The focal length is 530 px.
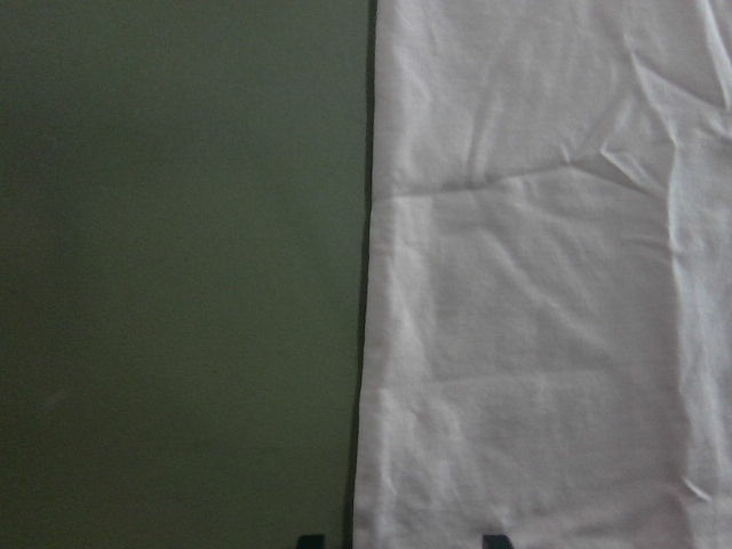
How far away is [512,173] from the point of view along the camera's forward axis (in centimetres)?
17.4

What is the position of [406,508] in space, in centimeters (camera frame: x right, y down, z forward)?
(1.2, 6.8, 15.8)

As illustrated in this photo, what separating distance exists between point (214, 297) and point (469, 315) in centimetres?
7.8

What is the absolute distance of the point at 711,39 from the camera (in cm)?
18.7

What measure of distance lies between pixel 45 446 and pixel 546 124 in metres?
0.182

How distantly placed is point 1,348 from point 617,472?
18.7 centimetres

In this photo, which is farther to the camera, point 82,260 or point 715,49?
point 715,49

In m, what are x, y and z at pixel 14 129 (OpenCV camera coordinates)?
(-0.105, -0.044, 0.158)

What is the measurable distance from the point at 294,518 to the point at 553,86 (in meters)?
0.160

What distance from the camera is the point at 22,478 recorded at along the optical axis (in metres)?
0.147

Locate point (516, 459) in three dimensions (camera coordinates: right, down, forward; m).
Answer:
(0.046, 0.056, 0.163)

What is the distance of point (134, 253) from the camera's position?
6.21 inches

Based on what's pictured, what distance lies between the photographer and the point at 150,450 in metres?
0.152

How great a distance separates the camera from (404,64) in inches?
6.85

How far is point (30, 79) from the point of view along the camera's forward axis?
160 mm

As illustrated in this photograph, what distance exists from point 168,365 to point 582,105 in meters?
0.157

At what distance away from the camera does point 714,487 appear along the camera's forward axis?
168 millimetres

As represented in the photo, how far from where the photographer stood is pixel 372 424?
6.28 inches

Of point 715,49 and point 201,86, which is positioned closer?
point 201,86

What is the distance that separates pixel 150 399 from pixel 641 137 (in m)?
0.178
